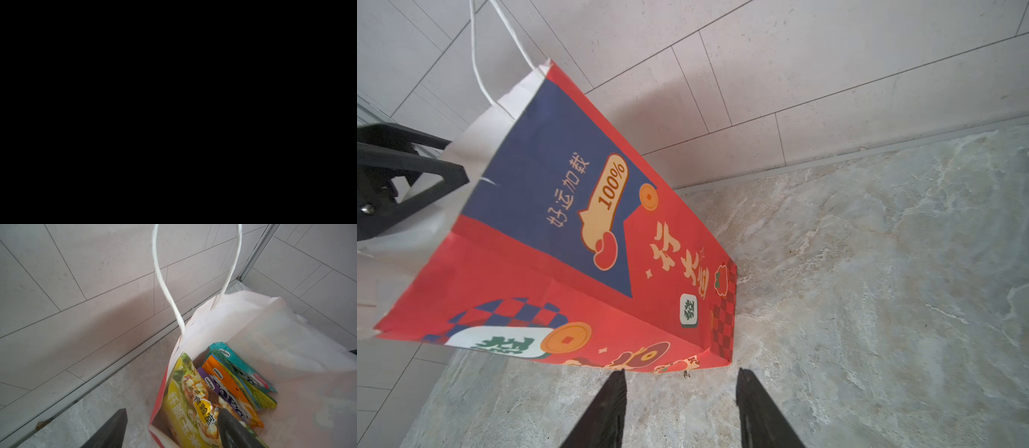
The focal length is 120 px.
sideways move to the snacks located at (228, 381): right: 0.11 metres
lens-to-snacks located at (228, 381) distance: 0.26 metres
